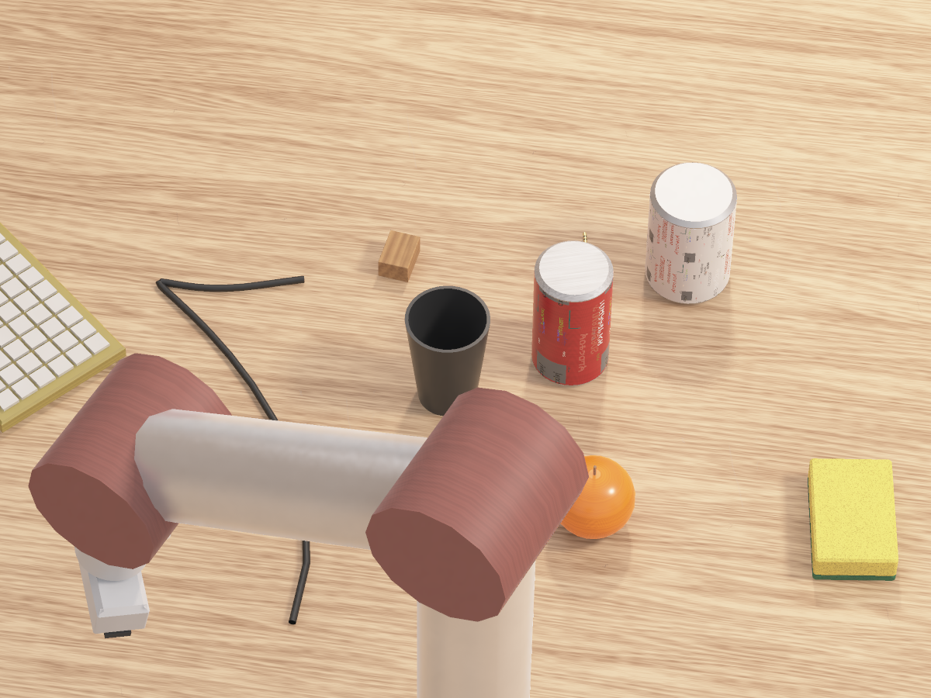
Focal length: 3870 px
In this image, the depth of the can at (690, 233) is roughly 3.28 m.
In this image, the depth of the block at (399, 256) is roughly 3.37 m.
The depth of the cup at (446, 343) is 3.29 m.
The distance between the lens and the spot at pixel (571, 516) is 3.17 m.
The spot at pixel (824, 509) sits 3.19 m from the camera.
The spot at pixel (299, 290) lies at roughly 3.37 m from the camera.
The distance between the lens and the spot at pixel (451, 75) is 3.52 m.
